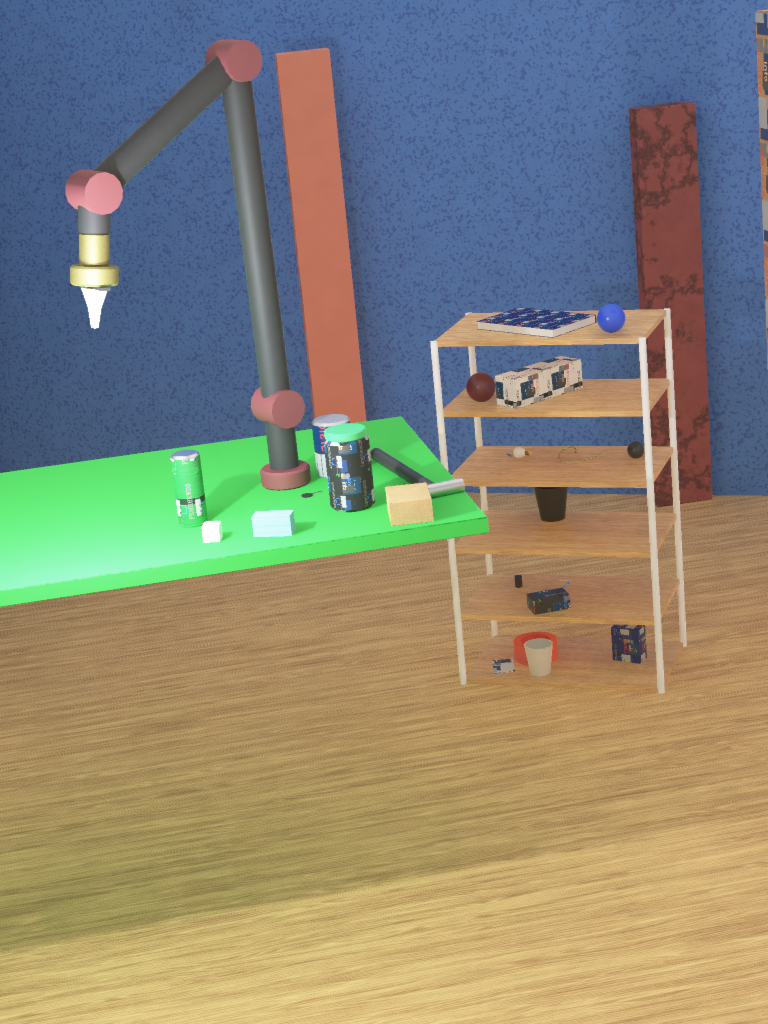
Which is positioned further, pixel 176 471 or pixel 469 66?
pixel 469 66

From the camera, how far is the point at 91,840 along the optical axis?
4287mm

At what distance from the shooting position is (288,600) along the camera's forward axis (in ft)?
18.469

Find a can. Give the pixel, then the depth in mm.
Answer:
[189,488], 3504 mm

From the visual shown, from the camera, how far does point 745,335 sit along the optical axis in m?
5.992

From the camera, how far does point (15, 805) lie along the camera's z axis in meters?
4.493

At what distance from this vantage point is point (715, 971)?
11.648 ft

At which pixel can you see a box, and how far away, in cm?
(409, 504), 342.0 cm

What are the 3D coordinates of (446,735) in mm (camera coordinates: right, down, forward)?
(148, 529, 4639)

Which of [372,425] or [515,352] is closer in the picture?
[372,425]

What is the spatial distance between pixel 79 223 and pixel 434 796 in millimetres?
1604

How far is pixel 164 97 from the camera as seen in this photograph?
6.353 meters

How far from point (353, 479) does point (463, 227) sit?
2811mm

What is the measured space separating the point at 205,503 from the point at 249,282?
418 millimetres

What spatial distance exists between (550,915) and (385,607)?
5.936ft

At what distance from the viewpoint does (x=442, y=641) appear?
5214 mm

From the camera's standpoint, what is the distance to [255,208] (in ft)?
11.643

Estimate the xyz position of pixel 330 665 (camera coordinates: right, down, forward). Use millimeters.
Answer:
(-140, 402, 5127)

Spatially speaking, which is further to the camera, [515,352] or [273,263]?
[515,352]
